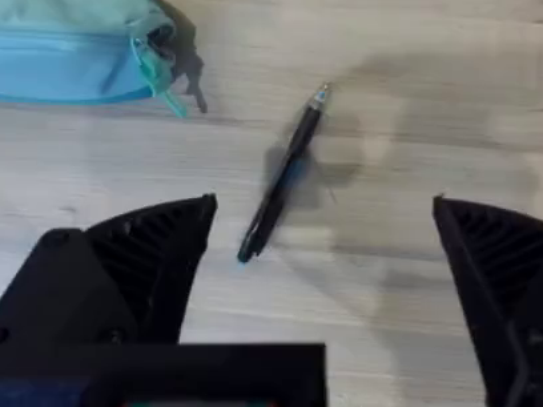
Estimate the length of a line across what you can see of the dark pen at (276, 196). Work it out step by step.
True size ≈ 14.8 cm
Endpoints: (245, 262), (329, 84)
Size in pixels = √((329 − 245)² + (262 − 84)²) = 197 px
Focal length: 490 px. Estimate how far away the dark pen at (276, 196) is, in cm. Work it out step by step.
Distance from the camera = focal length × true size / size in pixels = 490 × 14.8 / 197 = 36.8 cm
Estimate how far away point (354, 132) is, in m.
0.361
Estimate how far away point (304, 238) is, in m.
0.373
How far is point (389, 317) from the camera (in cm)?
37.8
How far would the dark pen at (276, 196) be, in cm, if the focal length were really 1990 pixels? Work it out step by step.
Distance from the camera = focal length × true size / size in pixels = 1990 × 14.8 / 197 = 149.5 cm
